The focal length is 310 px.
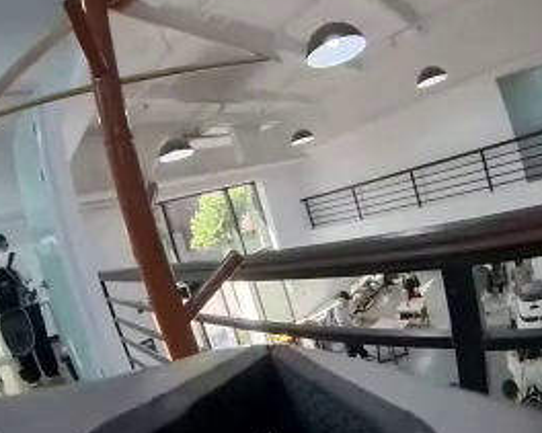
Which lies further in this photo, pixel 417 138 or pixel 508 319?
pixel 417 138

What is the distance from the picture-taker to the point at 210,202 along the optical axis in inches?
253.16

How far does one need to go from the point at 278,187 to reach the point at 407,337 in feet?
21.01

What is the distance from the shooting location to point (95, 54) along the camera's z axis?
0.28 m

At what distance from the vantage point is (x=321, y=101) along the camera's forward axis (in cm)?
619.9

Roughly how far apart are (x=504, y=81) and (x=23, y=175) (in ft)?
22.17

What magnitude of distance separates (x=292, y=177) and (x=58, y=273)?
5.71 m

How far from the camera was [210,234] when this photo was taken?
6429mm

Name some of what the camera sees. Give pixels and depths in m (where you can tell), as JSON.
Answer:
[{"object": "backpack", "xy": [7, 298]}, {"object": "brown wooden coat rack", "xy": [109, 105], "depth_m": 0.302}, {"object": "round ceiling lamp", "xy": [329, 44], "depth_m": 2.157}]

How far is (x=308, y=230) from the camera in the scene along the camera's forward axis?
742.4 centimetres

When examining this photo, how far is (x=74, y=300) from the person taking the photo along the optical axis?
191.6 centimetres

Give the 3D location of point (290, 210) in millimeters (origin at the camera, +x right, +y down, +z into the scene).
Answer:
(451, -139, 7178)

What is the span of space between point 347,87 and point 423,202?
8.854ft

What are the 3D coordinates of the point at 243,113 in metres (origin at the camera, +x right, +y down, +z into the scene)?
(-0.540, -1.991, 5.818)

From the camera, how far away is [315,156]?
700.6cm

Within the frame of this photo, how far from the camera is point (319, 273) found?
28.43 inches

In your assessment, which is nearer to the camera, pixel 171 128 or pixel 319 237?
pixel 171 128

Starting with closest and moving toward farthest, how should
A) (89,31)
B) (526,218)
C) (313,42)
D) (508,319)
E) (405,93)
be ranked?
(89,31) → (526,218) → (313,42) → (508,319) → (405,93)
